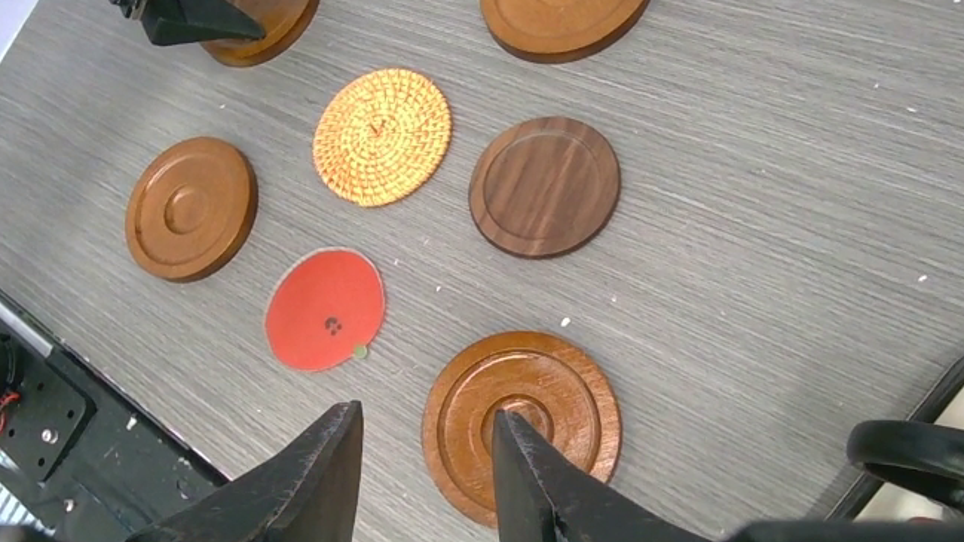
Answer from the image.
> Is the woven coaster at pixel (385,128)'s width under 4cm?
no
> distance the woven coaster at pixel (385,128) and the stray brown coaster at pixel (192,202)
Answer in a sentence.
That's roughly 15.5cm.
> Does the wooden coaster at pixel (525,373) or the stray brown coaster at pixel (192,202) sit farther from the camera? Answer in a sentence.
The stray brown coaster is farther.
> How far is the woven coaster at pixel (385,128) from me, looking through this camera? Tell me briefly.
Maybe 42.5cm.
